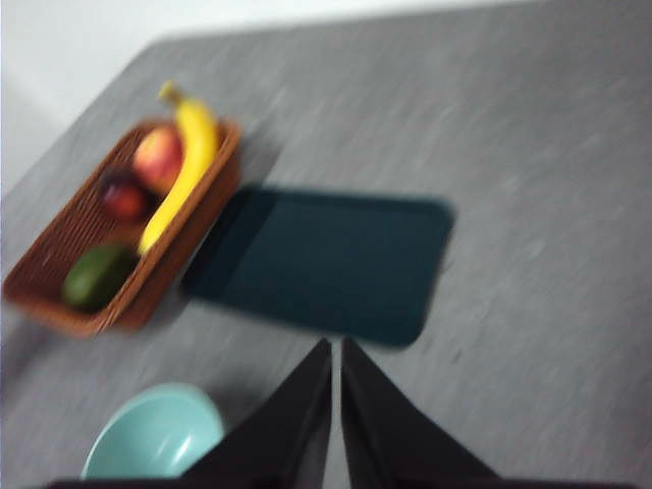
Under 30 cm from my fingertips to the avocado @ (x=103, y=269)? no
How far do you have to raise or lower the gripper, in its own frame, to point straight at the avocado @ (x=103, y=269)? 12.9 cm down
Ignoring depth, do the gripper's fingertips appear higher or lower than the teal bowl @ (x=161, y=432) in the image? higher
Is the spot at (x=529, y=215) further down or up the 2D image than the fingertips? up
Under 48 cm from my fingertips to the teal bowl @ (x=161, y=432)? yes
